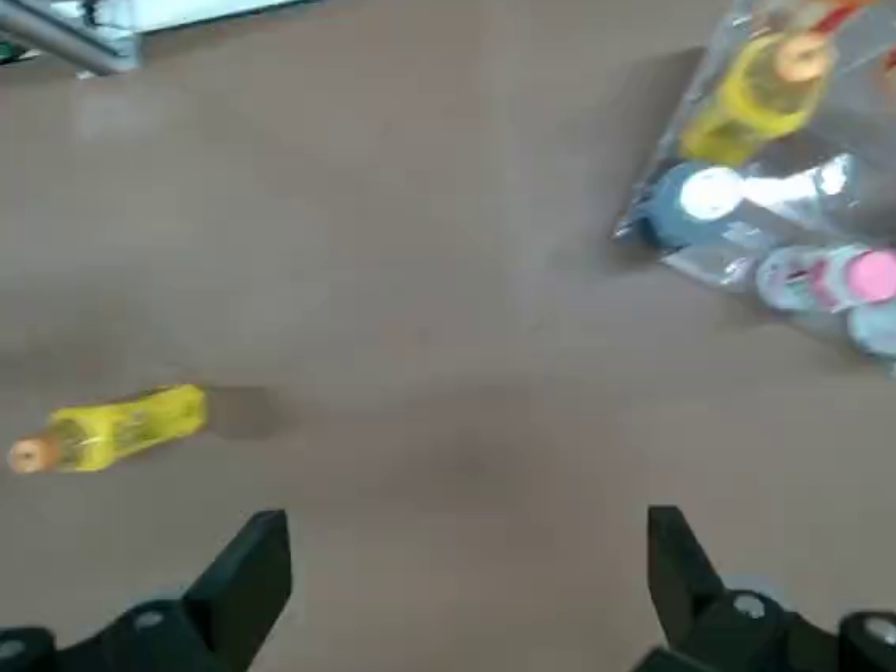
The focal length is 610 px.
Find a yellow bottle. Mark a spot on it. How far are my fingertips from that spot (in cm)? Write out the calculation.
Where the fingertips would meet: pixel (474, 513), depth ~ 15.6 cm
Yellow bottle: pixel (82, 438), depth ~ 55.8 cm
Forward = object depth - fingertip depth = 55.8 - 15.6 = 40.2 cm
Right of the fingertips ~ -38.2 cm
Down from the fingertips ~ 7.5 cm
Total distance = sqrt(forward**2 + right**2 + down**2) = sqrt(40.2**2 + (-38.2)**2 + 7.5**2) = 56.0 cm
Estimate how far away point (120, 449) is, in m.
0.599
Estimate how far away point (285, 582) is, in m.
0.137
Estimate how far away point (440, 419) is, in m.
0.711
